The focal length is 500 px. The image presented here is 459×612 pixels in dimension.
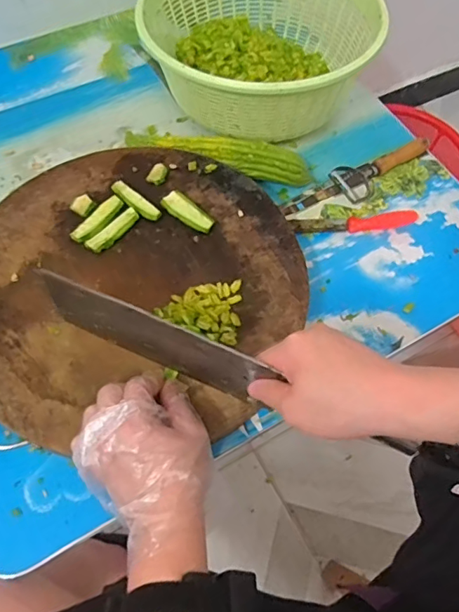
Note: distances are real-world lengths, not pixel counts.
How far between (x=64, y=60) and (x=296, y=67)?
326mm

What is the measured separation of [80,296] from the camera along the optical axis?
39.7cm

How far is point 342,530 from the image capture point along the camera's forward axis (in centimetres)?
87.8

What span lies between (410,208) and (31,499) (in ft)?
1.717

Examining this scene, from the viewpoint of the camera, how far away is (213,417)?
0.447 metres

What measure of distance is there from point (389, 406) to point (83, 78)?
62.5 centimetres

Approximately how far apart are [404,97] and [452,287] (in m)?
0.931

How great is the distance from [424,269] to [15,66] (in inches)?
23.98

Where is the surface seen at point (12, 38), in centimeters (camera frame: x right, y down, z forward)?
(-30.0, -37.1, 70.6)

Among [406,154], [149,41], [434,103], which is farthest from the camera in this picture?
[434,103]

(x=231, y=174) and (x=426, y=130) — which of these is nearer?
(x=231, y=174)

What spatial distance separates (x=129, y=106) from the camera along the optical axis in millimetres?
679

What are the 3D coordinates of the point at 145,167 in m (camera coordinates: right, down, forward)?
(-0.093, -0.155, 0.564)

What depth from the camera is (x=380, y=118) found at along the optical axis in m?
0.677

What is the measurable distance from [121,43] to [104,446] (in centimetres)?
60.1

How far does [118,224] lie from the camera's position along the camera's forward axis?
1.724 feet

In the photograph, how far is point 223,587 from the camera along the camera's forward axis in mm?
363

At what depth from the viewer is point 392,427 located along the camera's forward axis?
0.986ft

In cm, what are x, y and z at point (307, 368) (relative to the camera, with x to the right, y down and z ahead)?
(5.2, 4.1, 32.8)

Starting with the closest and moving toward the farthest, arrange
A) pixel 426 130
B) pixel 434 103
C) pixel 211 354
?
pixel 211 354
pixel 426 130
pixel 434 103

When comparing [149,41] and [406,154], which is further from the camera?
[406,154]

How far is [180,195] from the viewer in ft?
1.769
